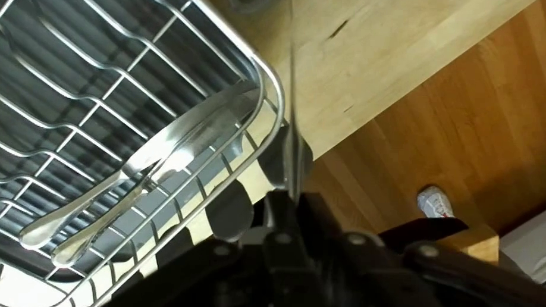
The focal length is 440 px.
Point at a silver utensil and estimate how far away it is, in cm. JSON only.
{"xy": [38, 232], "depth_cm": 38.7}
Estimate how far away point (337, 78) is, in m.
0.426
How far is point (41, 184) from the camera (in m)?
0.378
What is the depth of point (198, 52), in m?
0.347
